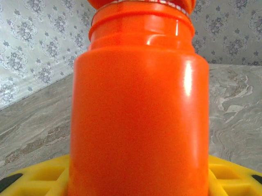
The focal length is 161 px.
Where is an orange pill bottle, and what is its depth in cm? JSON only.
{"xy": [135, 110], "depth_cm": 4.6}
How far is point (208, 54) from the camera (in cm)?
52.8
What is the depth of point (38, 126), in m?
0.325
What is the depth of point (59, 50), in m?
0.532
